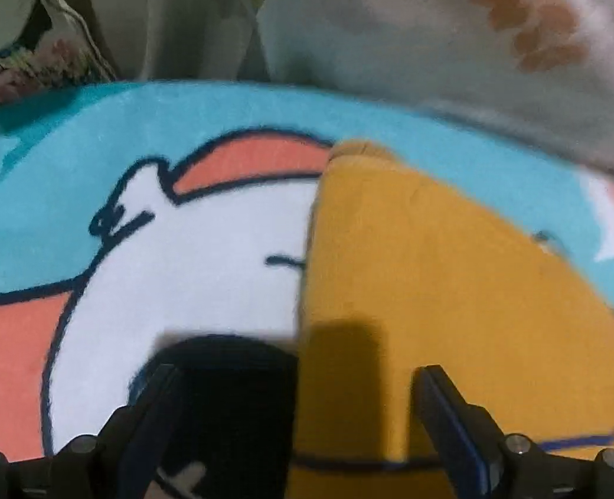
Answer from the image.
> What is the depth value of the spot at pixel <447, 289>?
Along the camera's viewing axis, the spot at pixel <447, 289> is 5.3 inches out.
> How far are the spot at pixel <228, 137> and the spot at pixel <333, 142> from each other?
A straight line from the spot at pixel <228, 137> to the spot at pixel <333, 142> would be 2.5 inches long.
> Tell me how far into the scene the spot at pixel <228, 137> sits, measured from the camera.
The camera depth at the spot at pixel <228, 137> is 8.1 inches.
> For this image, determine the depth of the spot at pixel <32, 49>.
The depth of the spot at pixel <32, 49> is 7.0 inches.
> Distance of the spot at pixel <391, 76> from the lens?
Looking through the camera, the spot at pixel <391, 76> is about 8.4 inches away.
